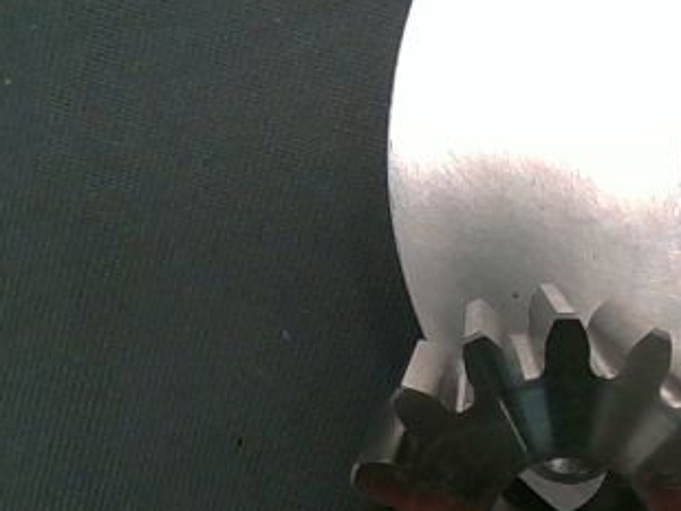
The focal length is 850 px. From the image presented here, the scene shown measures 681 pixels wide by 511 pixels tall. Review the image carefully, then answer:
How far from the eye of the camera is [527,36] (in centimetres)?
12.6

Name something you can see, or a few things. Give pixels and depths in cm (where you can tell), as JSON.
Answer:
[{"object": "planetary gear", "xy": [563, 463]}, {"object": "disc", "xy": [604, 91], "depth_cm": 12.4}]

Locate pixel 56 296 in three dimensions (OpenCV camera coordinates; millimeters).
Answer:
(-47, 7, 152)

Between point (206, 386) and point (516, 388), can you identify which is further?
point (206, 386)

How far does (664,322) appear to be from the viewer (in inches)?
4.92

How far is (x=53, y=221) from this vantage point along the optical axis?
151 mm

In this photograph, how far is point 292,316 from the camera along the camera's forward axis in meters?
0.14

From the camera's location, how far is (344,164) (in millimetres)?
139

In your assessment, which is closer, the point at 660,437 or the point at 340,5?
the point at 660,437

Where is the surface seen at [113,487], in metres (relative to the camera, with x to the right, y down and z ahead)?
(-0.039, 0.041, 0.153)

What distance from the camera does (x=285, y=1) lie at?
13.9 cm

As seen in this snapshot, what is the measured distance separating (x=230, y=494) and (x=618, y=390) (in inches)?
3.66

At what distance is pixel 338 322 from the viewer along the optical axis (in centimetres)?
14.1

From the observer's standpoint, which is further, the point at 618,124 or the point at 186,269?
the point at 186,269

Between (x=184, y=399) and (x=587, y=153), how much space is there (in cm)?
7.8

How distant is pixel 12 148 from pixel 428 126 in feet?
0.23

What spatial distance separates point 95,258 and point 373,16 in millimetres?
61

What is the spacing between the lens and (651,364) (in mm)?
72
